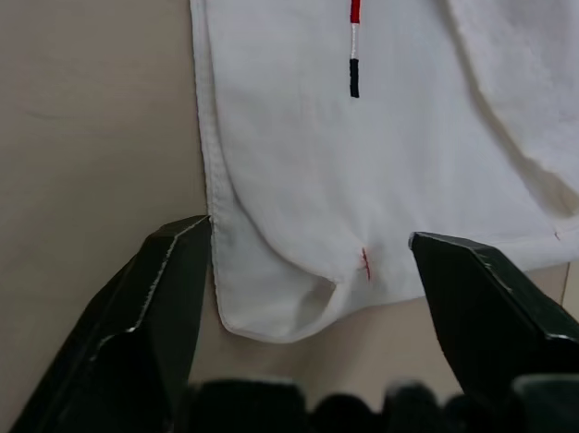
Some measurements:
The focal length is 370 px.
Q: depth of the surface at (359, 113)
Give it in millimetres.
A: Looks like 120 mm.
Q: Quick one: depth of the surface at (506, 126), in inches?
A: It's about 6.1 in away.
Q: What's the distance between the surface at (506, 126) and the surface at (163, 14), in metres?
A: 0.140 m
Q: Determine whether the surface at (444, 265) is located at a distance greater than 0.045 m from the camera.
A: yep
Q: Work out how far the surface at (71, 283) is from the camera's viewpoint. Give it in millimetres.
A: Roughly 86 mm.
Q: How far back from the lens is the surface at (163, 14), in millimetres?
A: 89 mm from the camera.
